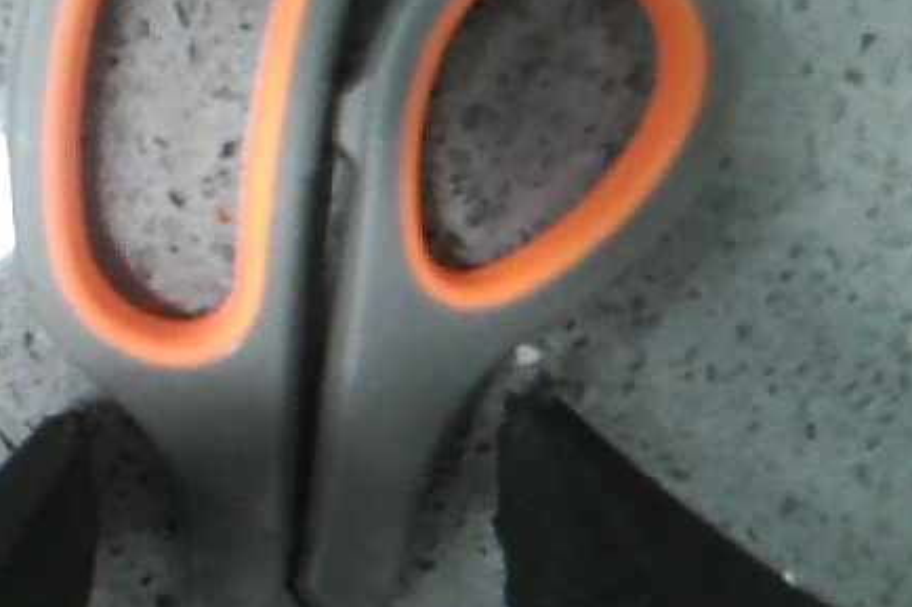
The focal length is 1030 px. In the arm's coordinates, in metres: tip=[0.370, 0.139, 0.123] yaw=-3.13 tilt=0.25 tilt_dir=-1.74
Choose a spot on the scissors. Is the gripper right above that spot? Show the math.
Scissors: at (295, 404)
Going straight down, the gripper lands at: (310, 474)
Gap right in the image ≈ -0.001 m
Gap up in the image ≈ 0.008 m
Image right, in the arm's axes = (cos(yaw), sin(yaw)) = (cos(-3.13), sin(-3.13)) = (-1.000, -0.012)
Image up, in the arm's axes = (-sin(yaw), cos(yaw)) = (0.012, -1.000)
Move = gap right * image right + gap up * image up = -0.001 * (-1.000, -0.012) + 0.008 * (0.012, -1.000) = (0.001, -0.008) m
Target = tip + move = (0.370, 0.139) + (0.001, -0.008) = (0.371, 0.131) m
Length of the move = sqrt(0.001^2 + (-0.008)^2) = 0.008 m
Lined up (within 0.02 m)? 0.008 < 0.02, so yes
